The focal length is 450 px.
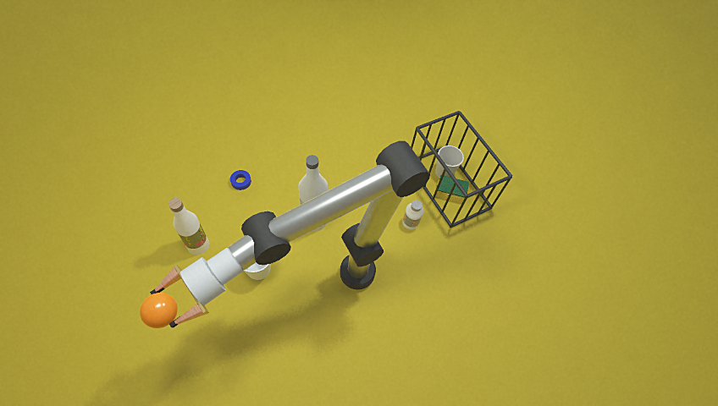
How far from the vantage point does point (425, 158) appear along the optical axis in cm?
147.1

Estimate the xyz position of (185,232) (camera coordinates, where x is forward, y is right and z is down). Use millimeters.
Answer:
(1129, -436, 73)

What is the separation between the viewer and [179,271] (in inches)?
34.24

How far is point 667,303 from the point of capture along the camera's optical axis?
1270mm

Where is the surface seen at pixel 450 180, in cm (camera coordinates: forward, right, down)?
(138.4, 28.0, -6.9)

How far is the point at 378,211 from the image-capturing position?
3.084 feet

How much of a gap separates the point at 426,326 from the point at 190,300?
2.043 ft

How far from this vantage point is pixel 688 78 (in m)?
1.760

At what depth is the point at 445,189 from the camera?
136.7cm

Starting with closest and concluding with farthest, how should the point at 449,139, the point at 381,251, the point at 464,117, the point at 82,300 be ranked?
the point at 381,251, the point at 82,300, the point at 464,117, the point at 449,139

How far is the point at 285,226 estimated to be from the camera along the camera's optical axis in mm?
874

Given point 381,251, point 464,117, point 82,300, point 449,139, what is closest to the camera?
point 381,251

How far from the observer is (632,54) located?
1.809 m

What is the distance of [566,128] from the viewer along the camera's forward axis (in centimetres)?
158.2

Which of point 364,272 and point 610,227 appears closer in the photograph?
point 364,272

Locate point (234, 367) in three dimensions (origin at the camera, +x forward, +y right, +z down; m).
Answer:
(1.104, -0.306, 0.404)

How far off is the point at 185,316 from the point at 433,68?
1.262 meters

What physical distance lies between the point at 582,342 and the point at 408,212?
0.573 metres

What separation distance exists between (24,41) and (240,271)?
1.409m

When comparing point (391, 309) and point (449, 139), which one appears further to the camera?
point (449, 139)

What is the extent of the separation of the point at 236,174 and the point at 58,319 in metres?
0.588

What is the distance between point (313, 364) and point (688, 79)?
69.72 inches

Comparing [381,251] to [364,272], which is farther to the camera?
[364,272]
